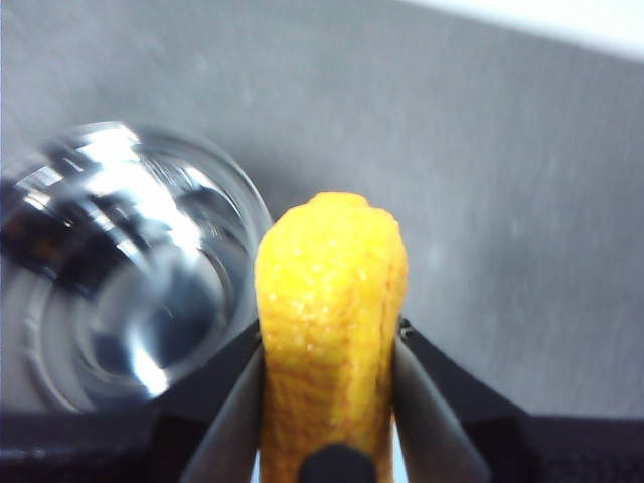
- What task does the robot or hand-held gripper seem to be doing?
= Picking up or moving a yellow-orange object
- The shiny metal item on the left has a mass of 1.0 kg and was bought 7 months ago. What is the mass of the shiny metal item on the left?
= The shiny metal item has a mass of 1.0 kg.
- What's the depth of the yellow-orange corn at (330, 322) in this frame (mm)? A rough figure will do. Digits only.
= 94
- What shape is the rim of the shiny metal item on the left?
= Round
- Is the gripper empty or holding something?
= The gripper is holding something.
